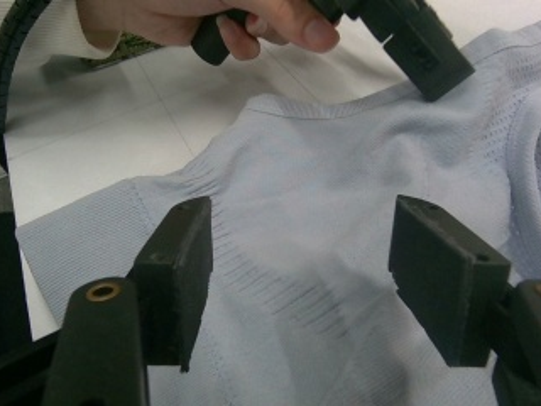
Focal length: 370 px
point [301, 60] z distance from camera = 28 centimetres
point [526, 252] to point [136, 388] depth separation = 12 centimetres
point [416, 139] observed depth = 18 centimetres
